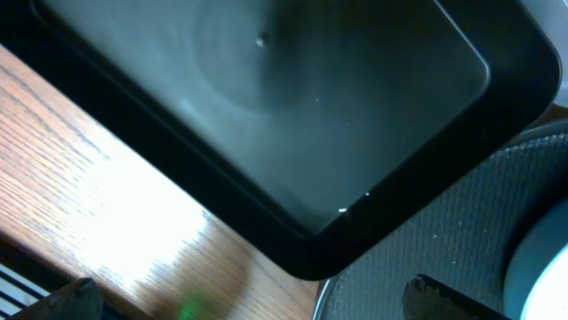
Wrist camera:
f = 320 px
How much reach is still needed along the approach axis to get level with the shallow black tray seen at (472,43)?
Something like 5.4in.
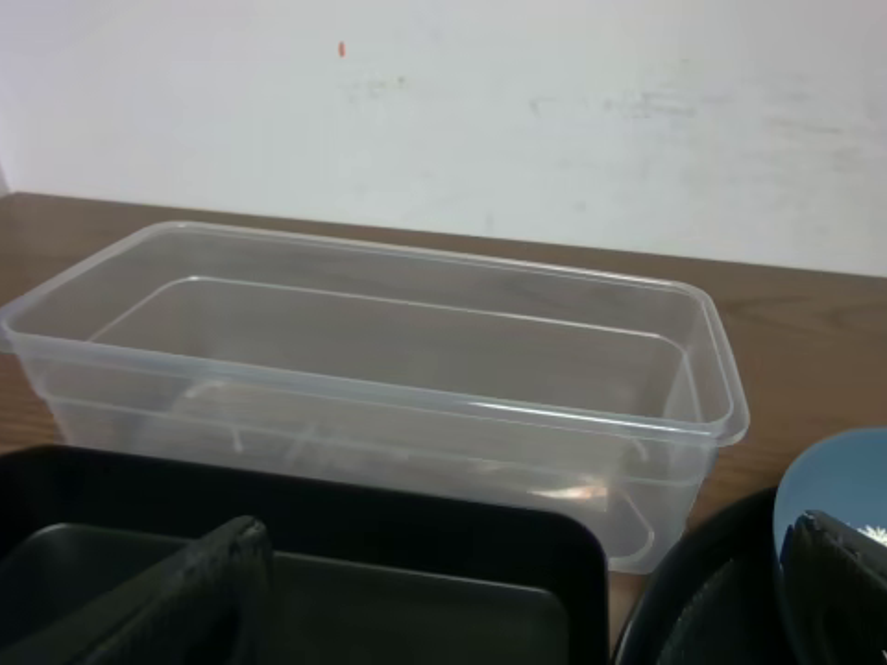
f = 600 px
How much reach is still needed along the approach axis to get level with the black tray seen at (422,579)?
Something like 4.9in.
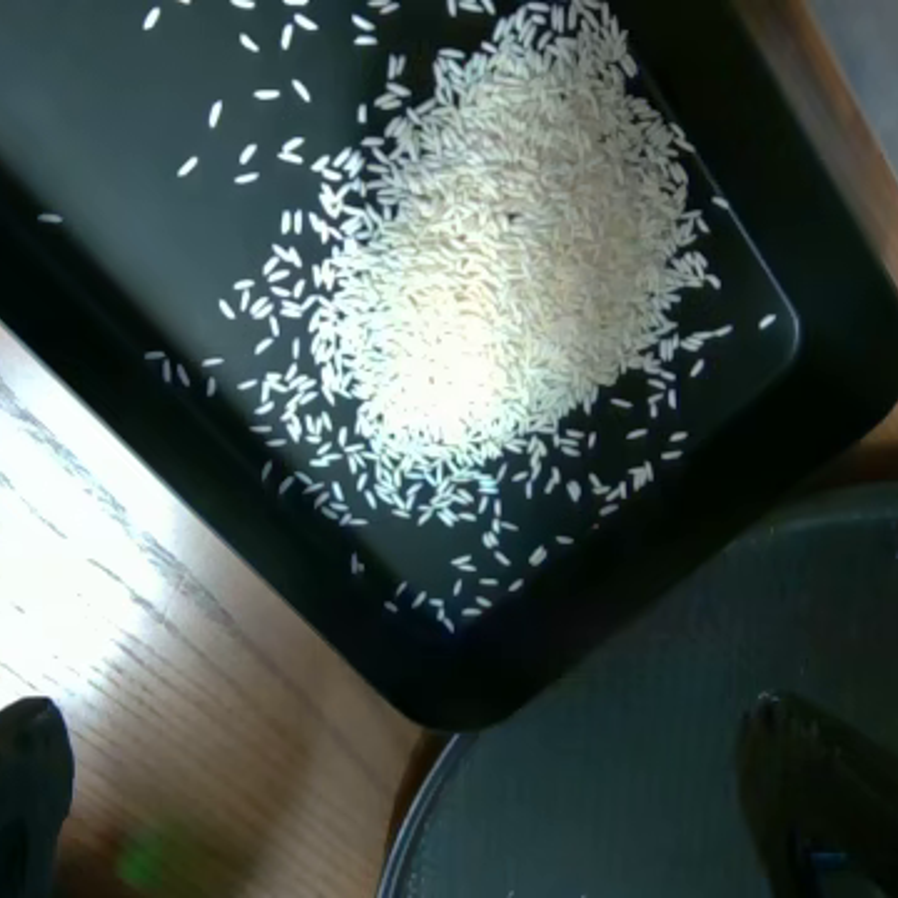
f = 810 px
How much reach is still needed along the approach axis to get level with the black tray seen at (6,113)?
Something like 6.5in.
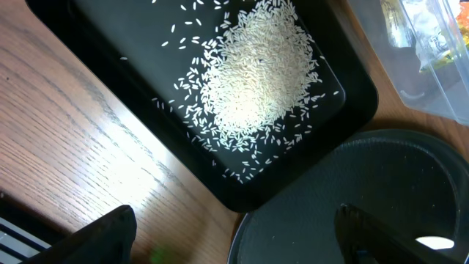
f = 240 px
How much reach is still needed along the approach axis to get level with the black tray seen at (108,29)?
Something like 6.5in.
